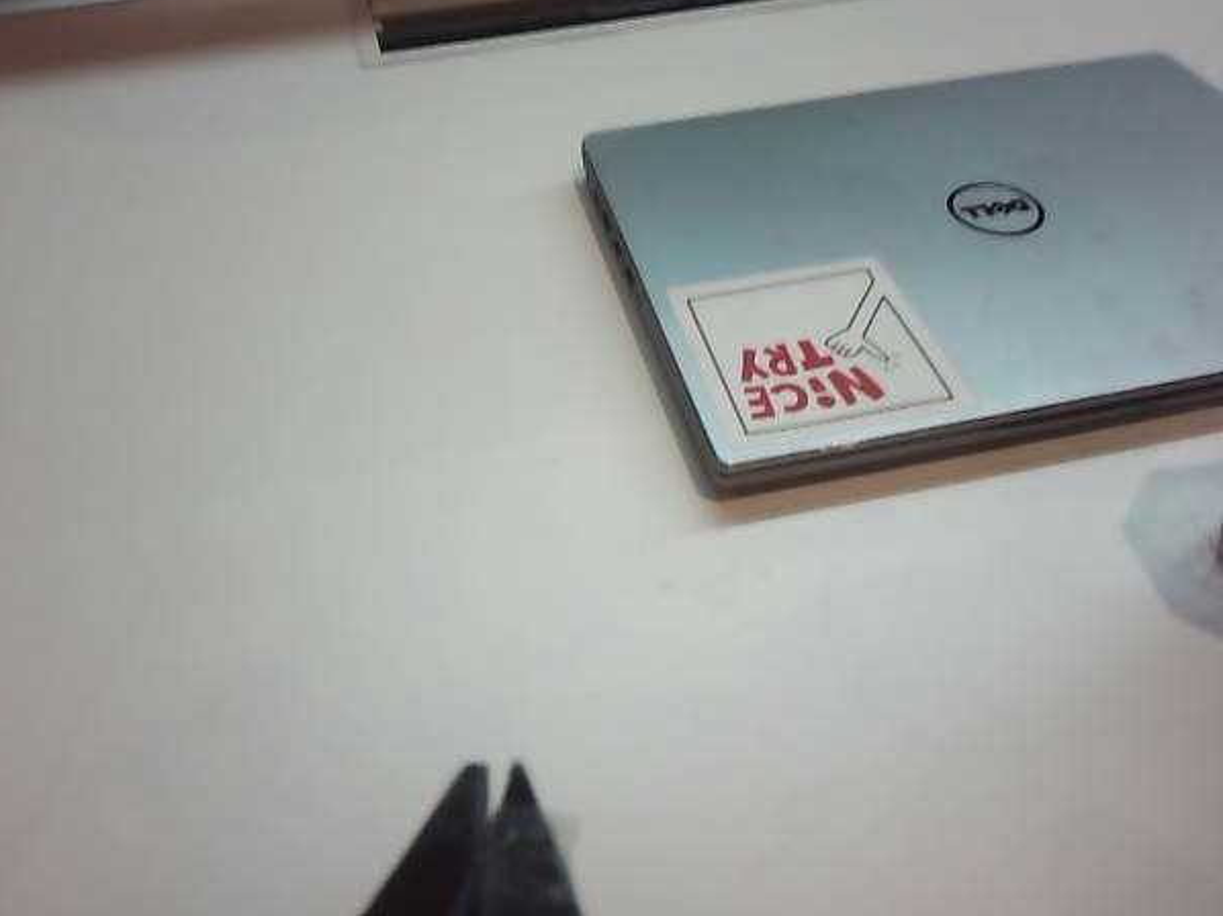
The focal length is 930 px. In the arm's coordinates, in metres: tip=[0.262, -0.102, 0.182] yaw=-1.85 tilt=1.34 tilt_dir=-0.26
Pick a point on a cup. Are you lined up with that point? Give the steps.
Cup: pixel (1183, 551)
Where the gripper would land if lowered straight down: below the picture
Error right in the picture ≈ 0.194 m
Error up in the picture ≈ 0.157 m
Picture right, in the arm's axes = (cos(yaw), sin(yaw)) = (cos(-1.85), sin(-1.85)) = (-0.276, -0.961)
Picture up, in the arm's axes = (-sin(yaw), cos(yaw)) = (0.961, -0.276)
Move = error right × picture right + error up × picture up = 0.194 × (-0.276, -0.961) + 0.157 × (0.961, -0.276) = (0.097, -0.230) m
Goal = tip + move = (0.262, -0.102) + (0.097, -0.230) = (0.359, -0.332) m
Distance to move = √(0.097² + (-0.230)²) = 0.250 m
Lined up (within 0.02 m)? 0.250 ≥ 0.02, so no
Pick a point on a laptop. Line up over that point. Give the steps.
Laptop: pixel (935, 242)
Where the gripper would land if lowered straight down: below the picture
Error right in the picture ≈ 0.145 m
Error up in the picture ≈ 0.300 m
Picture right, in the arm's axes = (cos(yaw), sin(yaw)) = (cos(-1.85), sin(-1.85)) = (-0.276, -0.961)
Picture up, in the arm's axes = (-sin(yaw), cos(yaw)) = (0.961, -0.276)
Move = error right × picture right + error up × picture up = 0.145 × (-0.276, -0.961) + 0.300 × (0.961, -0.276) = (0.248, -0.222) m
Goal = tip + move = (0.262, -0.102) + (0.248, -0.222) = (0.510, -0.324) m
Distance to move = √(0.248² + (-0.222)²) = 0.333 m
Lined up already (within 0.02 m)? 0.333 ≥ 0.02, so no
